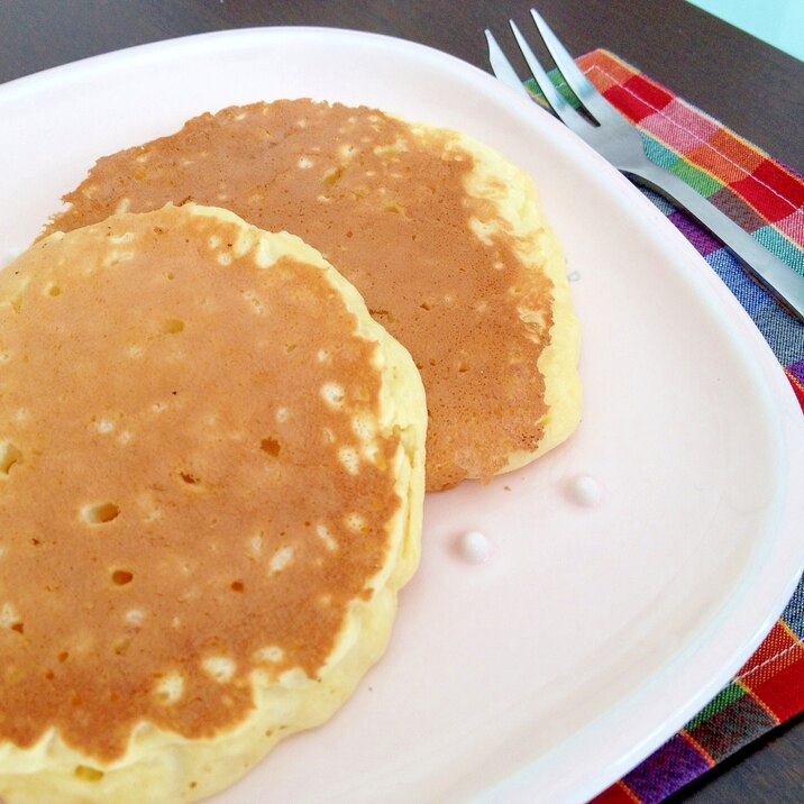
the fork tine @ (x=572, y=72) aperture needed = 0.5 centimetres.
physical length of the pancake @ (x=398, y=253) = 9.9 centimetres.
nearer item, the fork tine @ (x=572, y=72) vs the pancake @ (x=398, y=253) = The pancake.
